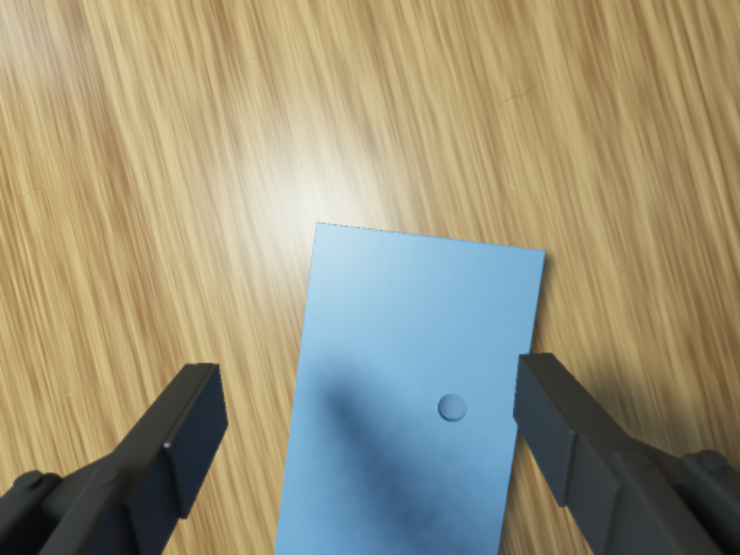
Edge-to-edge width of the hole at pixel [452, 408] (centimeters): 1.2
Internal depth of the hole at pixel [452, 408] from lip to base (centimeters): 0.4
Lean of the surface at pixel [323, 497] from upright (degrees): 90
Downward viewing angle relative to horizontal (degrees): 80
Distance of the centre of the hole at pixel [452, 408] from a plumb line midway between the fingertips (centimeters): 3.4
